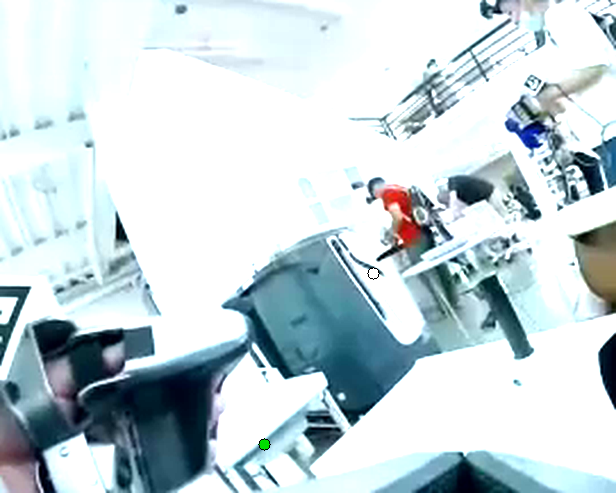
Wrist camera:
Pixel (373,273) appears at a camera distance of 2.03 m.
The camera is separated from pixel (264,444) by 1.20 m.
